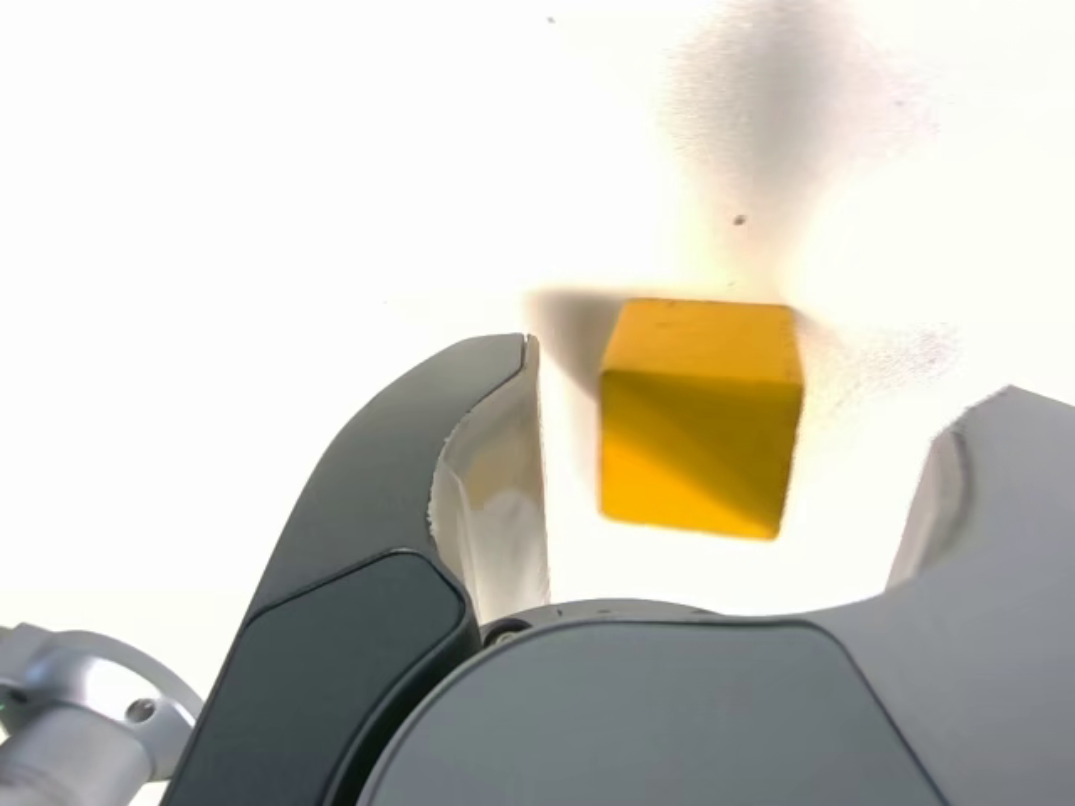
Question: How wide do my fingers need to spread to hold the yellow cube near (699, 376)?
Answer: 3.7 centimeters

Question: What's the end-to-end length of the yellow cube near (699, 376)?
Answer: 5.3 centimeters

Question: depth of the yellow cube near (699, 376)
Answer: 12.5 centimeters

